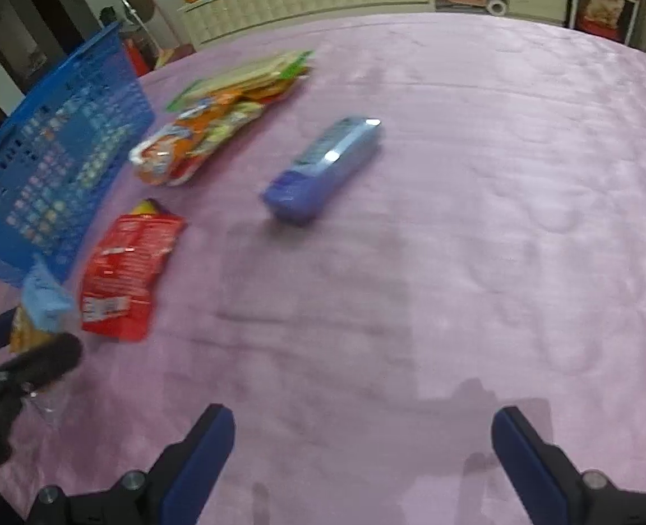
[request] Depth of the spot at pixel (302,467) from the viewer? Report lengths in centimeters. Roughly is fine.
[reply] About 12 centimeters
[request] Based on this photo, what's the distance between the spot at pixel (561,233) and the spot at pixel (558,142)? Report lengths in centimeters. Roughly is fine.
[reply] About 8 centimeters
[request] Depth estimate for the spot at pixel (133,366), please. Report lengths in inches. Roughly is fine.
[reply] About 7 inches
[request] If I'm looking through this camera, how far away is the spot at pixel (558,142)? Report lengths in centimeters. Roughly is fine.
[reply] About 18 centimeters
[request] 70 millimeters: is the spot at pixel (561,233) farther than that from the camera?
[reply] Yes
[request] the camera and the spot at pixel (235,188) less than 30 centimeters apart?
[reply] Yes
